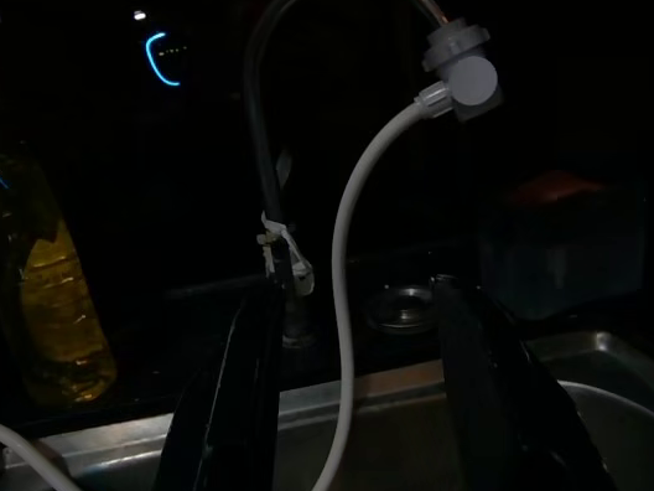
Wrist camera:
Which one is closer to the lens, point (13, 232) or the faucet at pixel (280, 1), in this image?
faucet at pixel (280, 1)
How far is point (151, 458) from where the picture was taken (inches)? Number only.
16.1
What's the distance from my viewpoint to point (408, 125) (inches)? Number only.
12.7
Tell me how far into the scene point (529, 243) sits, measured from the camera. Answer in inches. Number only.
17.1
